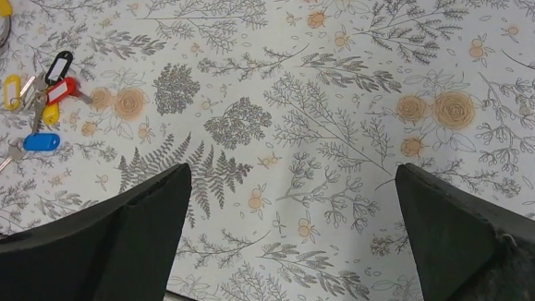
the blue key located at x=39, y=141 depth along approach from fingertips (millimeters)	178
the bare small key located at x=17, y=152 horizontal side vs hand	left
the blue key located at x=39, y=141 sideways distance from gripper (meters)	left 0.309
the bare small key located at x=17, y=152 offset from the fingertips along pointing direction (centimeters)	17.0
